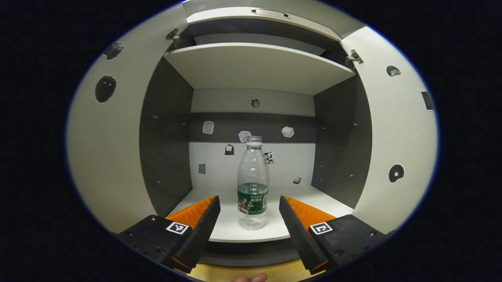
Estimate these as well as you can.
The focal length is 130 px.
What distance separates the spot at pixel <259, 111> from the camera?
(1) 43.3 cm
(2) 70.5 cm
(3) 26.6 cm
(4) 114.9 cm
1
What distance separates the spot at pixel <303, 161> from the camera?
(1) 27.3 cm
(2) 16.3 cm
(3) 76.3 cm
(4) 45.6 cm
4
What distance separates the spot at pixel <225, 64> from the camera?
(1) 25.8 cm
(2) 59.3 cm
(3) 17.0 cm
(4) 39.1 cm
1
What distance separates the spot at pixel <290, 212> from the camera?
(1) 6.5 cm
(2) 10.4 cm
2
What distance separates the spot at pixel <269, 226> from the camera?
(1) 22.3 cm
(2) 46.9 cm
1
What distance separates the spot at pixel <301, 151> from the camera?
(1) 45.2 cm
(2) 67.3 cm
1
